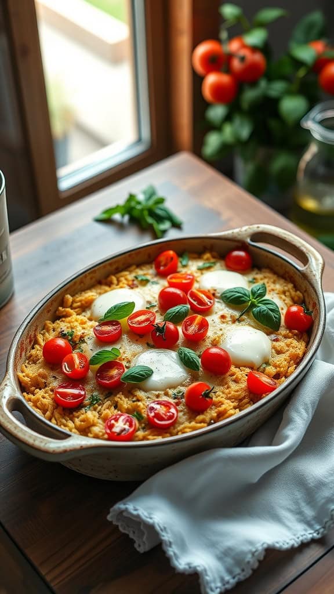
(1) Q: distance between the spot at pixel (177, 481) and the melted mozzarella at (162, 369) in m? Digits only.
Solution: 0.11
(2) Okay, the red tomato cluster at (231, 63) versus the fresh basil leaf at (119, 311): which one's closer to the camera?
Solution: fresh basil leaf
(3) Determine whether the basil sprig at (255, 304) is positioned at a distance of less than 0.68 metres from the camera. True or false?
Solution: False
